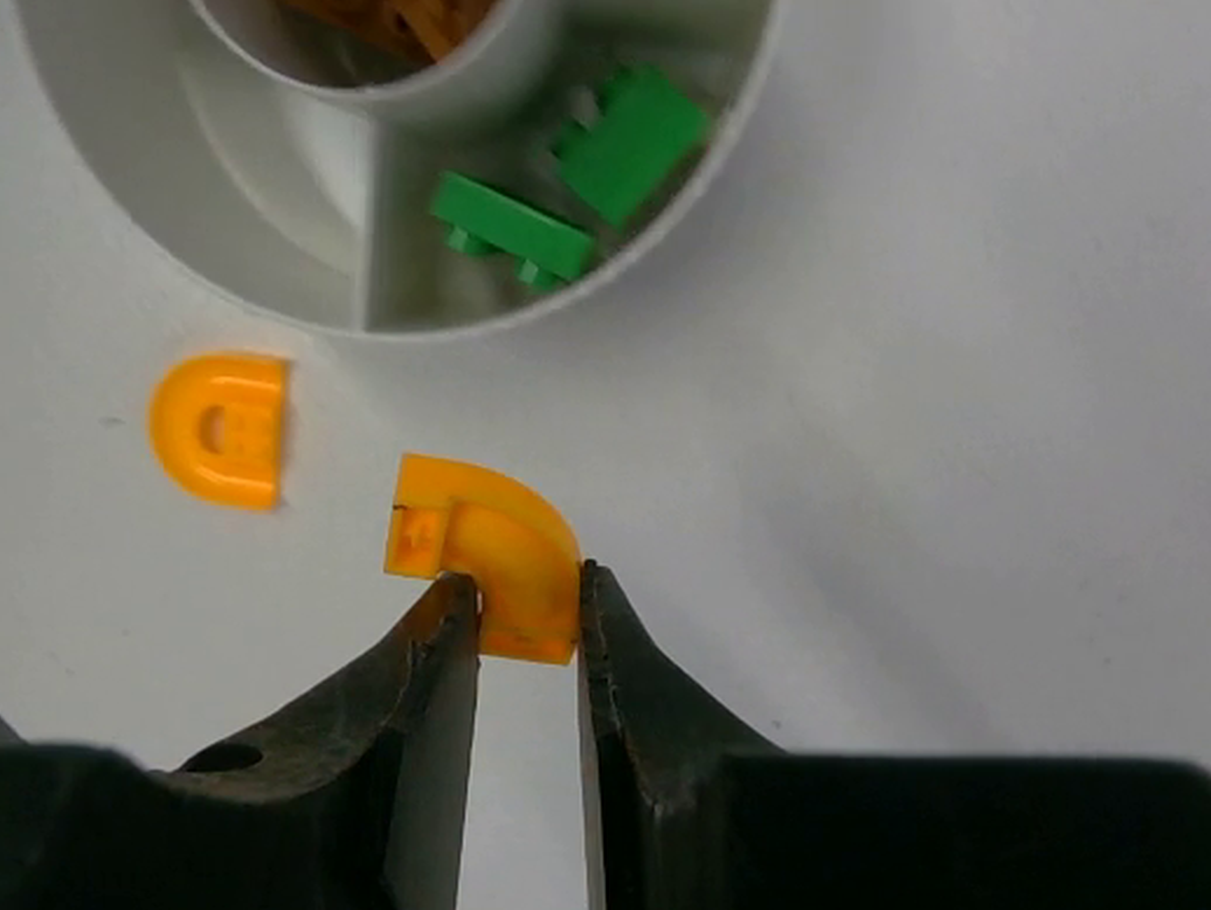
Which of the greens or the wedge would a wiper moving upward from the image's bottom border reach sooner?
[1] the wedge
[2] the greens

[1] the wedge

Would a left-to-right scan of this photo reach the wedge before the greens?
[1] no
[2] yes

[2] yes

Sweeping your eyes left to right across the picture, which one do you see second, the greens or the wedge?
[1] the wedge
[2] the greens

[2] the greens

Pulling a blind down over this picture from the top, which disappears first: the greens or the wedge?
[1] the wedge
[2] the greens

[2] the greens

